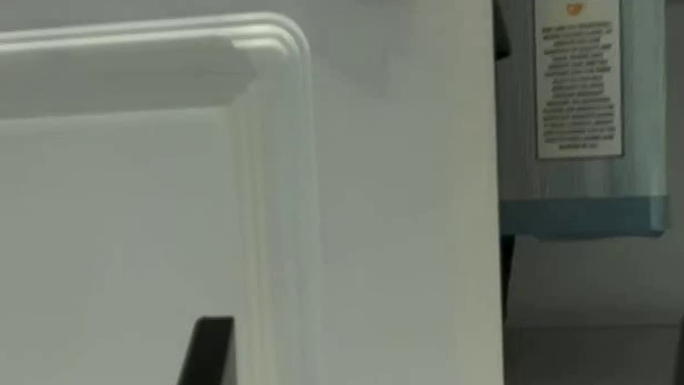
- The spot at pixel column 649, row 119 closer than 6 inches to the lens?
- no
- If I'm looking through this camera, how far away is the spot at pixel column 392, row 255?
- 10.6 inches
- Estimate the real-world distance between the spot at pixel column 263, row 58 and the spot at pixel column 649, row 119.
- 8.1 inches
